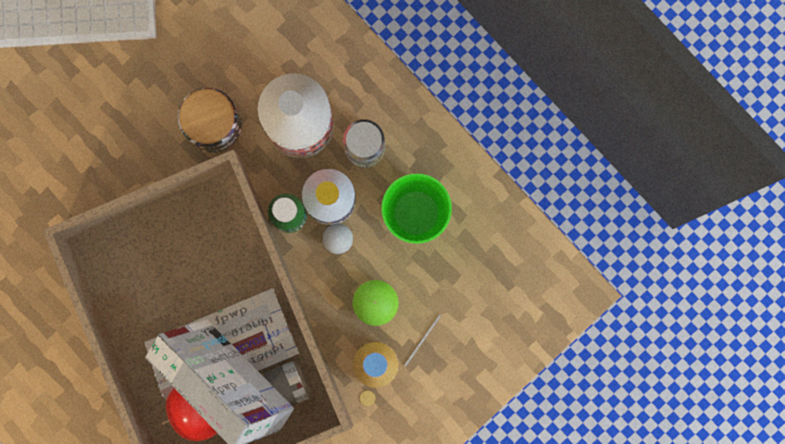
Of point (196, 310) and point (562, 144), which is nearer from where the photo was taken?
point (196, 310)

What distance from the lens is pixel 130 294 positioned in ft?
11.51

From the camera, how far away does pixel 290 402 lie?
345.9 centimetres

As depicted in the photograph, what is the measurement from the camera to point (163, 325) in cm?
350.6

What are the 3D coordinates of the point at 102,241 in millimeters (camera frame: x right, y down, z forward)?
(-382, 26, 3511)

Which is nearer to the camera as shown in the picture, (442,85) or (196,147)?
(196,147)

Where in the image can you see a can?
[364,142]

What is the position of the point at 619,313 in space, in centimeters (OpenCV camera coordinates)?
(36.6, 14.7, 430.0)

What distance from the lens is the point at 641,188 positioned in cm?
422.7

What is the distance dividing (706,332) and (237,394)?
1201mm

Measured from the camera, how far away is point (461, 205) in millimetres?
3515

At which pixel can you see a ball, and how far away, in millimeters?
(337, 239), 3473 millimeters

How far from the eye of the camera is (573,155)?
14.149 ft

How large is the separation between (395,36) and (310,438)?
1.15m

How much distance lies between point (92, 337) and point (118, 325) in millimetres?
168

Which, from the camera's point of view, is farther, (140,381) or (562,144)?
(562,144)

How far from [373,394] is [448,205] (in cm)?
28.1

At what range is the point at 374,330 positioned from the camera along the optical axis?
3.51 meters

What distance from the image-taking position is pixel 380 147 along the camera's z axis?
11.110 feet
